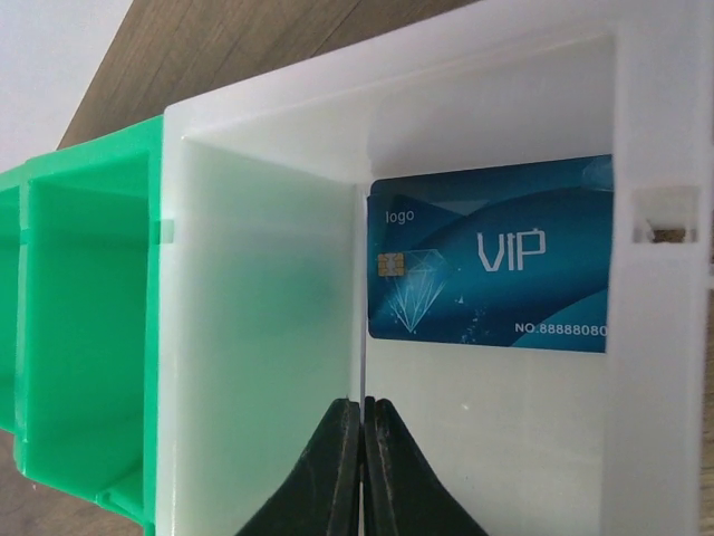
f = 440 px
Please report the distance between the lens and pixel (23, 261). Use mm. 194 mm.
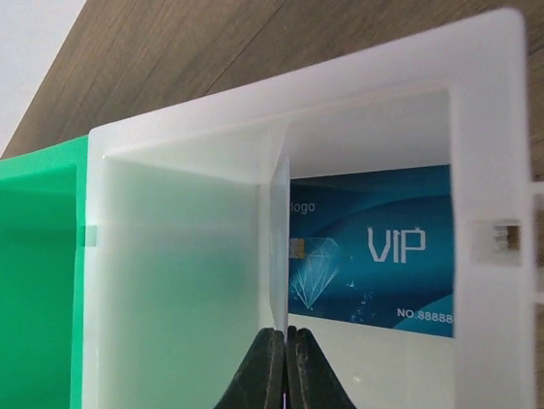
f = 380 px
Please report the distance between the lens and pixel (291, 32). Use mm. 177 mm.
